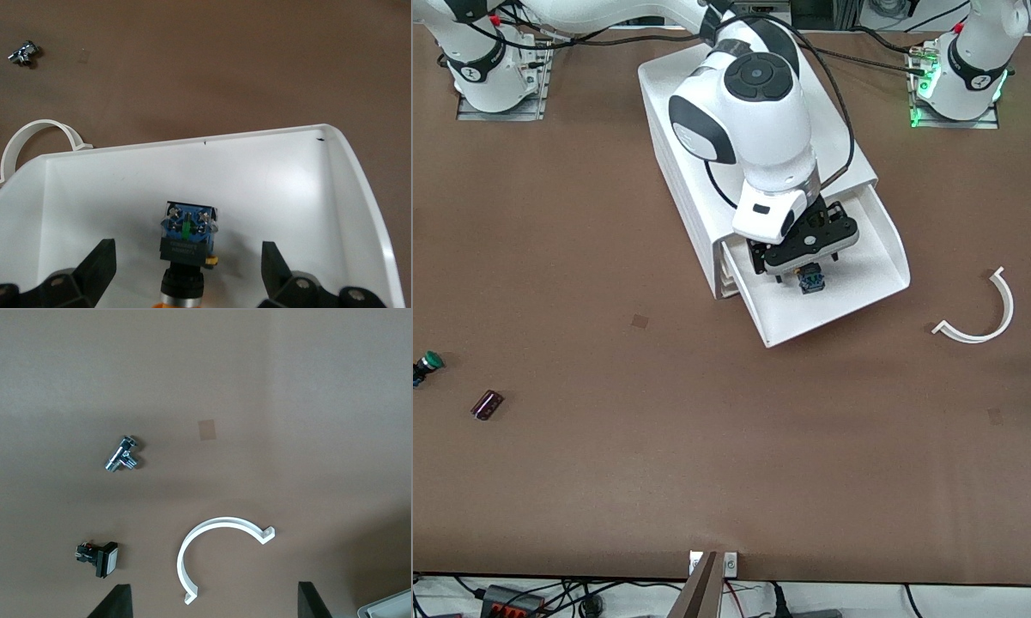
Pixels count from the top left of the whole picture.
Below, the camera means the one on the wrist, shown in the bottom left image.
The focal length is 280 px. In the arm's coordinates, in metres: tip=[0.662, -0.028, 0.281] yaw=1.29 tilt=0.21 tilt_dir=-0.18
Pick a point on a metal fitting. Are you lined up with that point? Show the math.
Metal fitting: at (122, 455)
Going straight down, the gripper lands at: (223, 467)
Offset right in the picture ≈ -0.149 m
Offset up in the picture ≈ 0.026 m
Picture right, in the arm's axes = (cos(yaw), sin(yaw)) = (cos(1.29), sin(1.29)) = (0.277, 0.961)
Picture up, in the arm's axes = (-sin(yaw), cos(yaw)) = (-0.961, 0.277)
Move = offset right * picture right + offset up * picture up = -0.149 * (0.277, 0.961) + 0.026 * (-0.961, 0.277) = (-0.066, -0.136) m
New position = tip + move = (0.662, -0.028) + (-0.066, -0.136) = (0.596, -0.164) m
Distance to move = sqrt((-0.066)^2 + (-0.136)^2) = 0.151 m
Lined up (within 0.02 m)? 0.151 >= 0.02, so no
